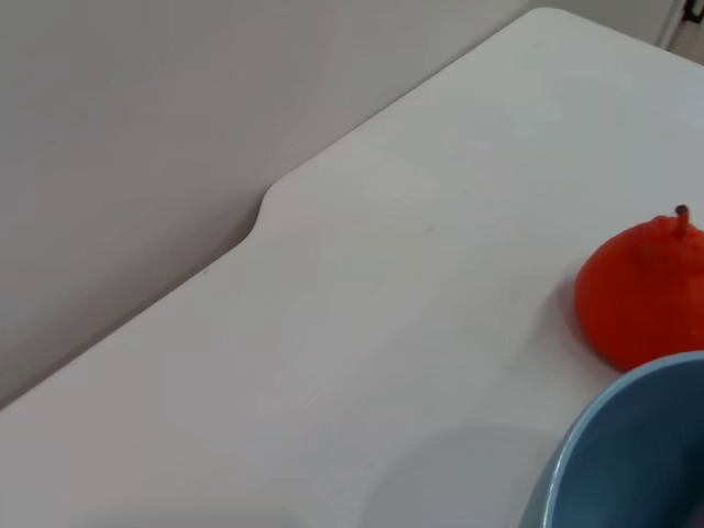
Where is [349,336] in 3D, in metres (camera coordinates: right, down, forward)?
(0.002, 0.037, 0.361)

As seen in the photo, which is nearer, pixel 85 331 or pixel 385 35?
pixel 85 331

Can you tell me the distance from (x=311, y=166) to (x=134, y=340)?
17.5 centimetres

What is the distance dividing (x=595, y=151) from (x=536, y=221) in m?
0.097

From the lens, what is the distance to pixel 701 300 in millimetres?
320

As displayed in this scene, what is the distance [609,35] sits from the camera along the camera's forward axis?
0.609 meters

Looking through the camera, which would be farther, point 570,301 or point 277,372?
point 570,301

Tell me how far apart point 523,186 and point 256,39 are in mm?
207

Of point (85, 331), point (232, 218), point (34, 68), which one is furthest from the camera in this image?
point (232, 218)

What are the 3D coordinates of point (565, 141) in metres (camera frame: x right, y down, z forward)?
(0.162, -0.092, 0.495)

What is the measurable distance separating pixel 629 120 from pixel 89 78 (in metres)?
0.402

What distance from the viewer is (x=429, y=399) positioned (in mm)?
337

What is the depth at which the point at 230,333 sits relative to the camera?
0.357 m

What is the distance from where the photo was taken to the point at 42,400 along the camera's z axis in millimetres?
323

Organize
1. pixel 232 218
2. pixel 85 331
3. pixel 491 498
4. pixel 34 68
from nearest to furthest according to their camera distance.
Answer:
pixel 34 68, pixel 491 498, pixel 85 331, pixel 232 218

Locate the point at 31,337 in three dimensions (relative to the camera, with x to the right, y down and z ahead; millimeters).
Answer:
(-158, 35, 341)

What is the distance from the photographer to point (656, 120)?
1.710 ft

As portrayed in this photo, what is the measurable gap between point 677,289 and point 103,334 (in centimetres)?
30.3

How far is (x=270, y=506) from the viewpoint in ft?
0.964

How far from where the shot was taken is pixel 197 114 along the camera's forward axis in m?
0.350

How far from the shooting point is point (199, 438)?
314 millimetres

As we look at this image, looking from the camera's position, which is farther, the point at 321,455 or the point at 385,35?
the point at 385,35

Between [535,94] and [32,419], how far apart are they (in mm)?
425
